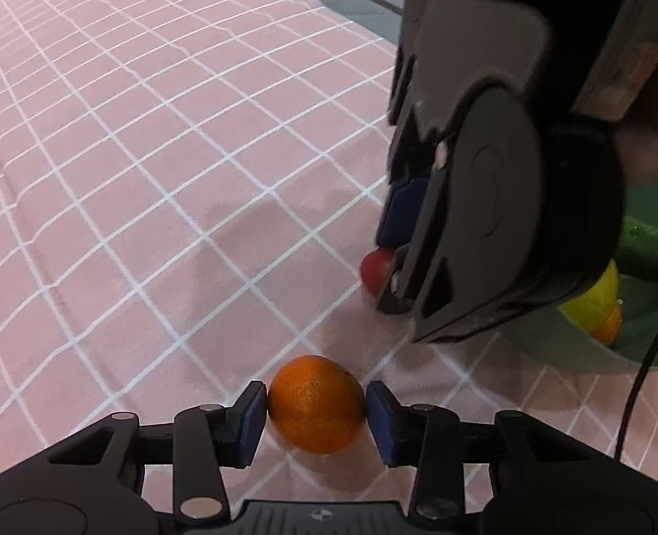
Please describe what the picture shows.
The picture shows a dark gripper with its fingers on either side of an orange on a pink cloth with white grid lines, while another dark mechanical device, a small red object and a green bowl of produce appear beyond it.
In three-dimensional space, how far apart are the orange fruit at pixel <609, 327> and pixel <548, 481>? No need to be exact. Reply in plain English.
About 18 centimeters.
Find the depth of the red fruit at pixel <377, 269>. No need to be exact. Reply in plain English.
I'd say 19 centimeters.
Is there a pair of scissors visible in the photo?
No, there is no pair of scissors visible in the photo.
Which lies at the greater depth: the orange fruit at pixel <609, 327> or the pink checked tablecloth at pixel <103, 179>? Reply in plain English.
The pink checked tablecloth, it's more distant.
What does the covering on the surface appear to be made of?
The covering appears to be made of fabric.
